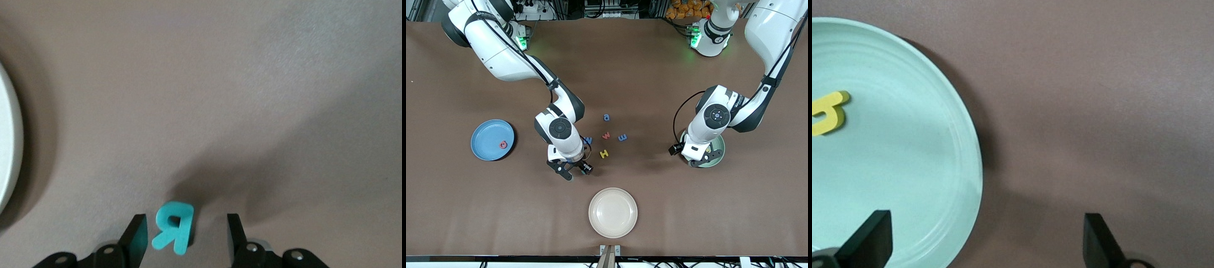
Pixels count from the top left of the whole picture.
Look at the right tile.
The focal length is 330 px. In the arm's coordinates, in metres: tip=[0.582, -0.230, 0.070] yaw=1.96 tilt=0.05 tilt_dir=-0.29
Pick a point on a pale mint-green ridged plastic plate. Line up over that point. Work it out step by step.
Pale mint-green ridged plastic plate: at (939, 151)
Where the gripper would land: (998, 176)
Offset right in the picture ~ -0.041 m
Offset up in the picture ~ 0.021 m
Picture right, in the arm's axes = (cos(yaw), sin(yaw)) = (cos(1.96), sin(1.96)) = (-0.379, 0.925)
Picture up, in the arm's axes = (-sin(yaw), cos(yaw)) = (-0.925, -0.379)
Move = offset right * picture right + offset up * picture up = -0.041 * (-0.379, 0.925) + 0.021 * (-0.925, -0.379) = (-0.004, -0.046) m
New position = tip + move = (0.582, -0.230) + (-0.004, -0.046) = (0.578, -0.276) m
Length of the move = sqrt((-0.004)**2 + (-0.046)**2) = 0.046 m
Lined up before moving (within 0.02 m)? 0.046 >= 0.02, so no
